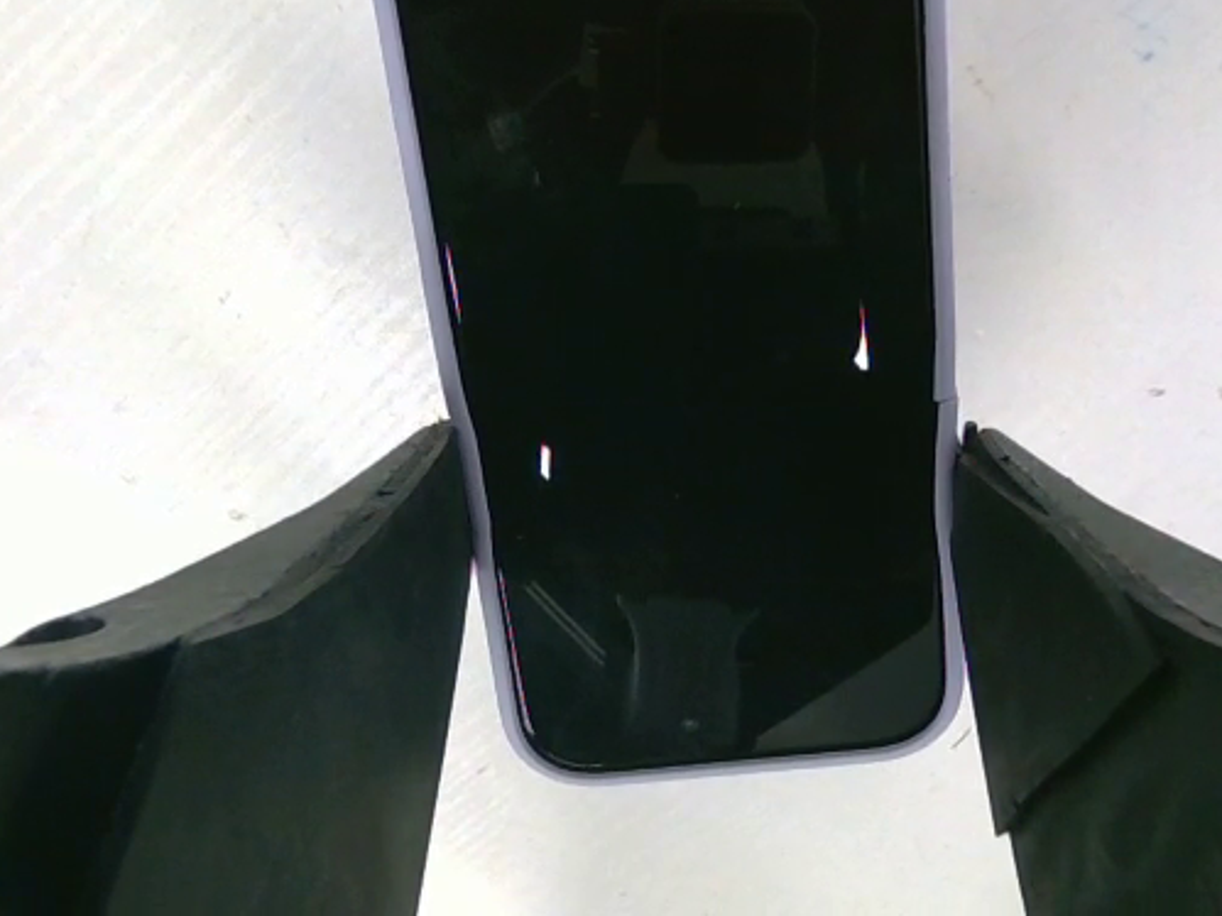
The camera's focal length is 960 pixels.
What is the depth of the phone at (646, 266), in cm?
13.4
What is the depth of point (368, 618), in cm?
9.8
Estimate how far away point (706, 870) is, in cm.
24.8
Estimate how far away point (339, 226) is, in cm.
20.2
